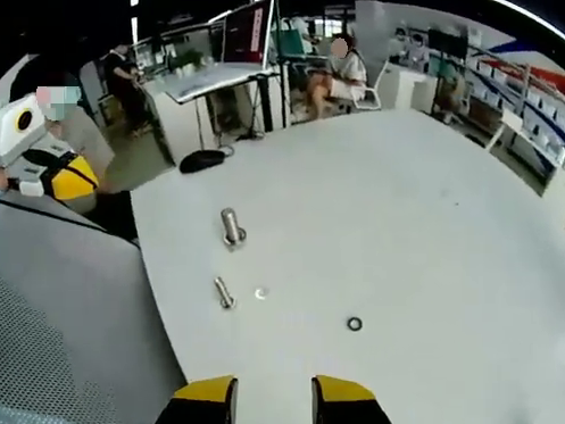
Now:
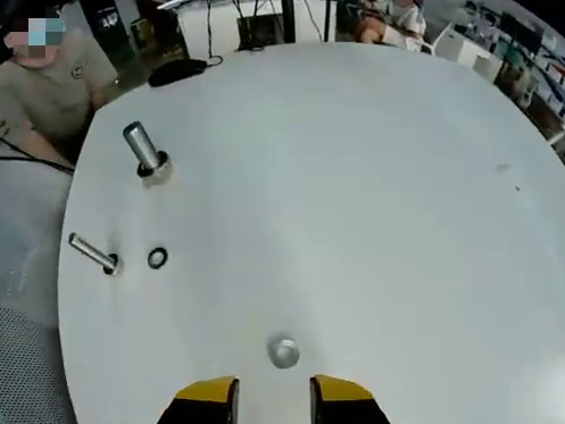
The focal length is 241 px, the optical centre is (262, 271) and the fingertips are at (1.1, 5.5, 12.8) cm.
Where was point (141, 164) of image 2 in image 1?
[228, 236]
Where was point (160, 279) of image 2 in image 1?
[267, 305]
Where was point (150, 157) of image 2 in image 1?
[235, 231]
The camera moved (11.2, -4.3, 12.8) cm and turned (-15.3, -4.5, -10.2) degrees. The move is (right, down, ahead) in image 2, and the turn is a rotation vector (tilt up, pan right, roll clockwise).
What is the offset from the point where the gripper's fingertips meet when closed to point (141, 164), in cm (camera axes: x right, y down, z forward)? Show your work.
Match in image 1: (228, 236)
Lens distortion: too large to triangulate
Estimated depth ~ 20.2 cm
Right of the camera ~ -12.2 cm
Down from the camera ~ -10.8 cm
Offset = (right, down, depth) - fingertips = (-12.2, -10.8, 20.2) - (1.1, 5.5, 12.8) = (-13.3, -16.3, 7.4) cm
Is that point where the fingertips would close? no
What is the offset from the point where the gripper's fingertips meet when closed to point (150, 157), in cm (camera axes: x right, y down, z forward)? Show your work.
Match in image 1: (235, 231)
Lens distortion: too large to triangulate
Estimated depth ~ 18.9 cm
Right of the camera ~ -10.5 cm
Down from the camera ~ -10.7 cm
Offset = (right, down, depth) - fingertips = (-10.5, -10.7, 18.9) - (1.1, 5.5, 12.8) = (-11.6, -16.2, 6.1) cm
Is that point where the fingertips would close? no
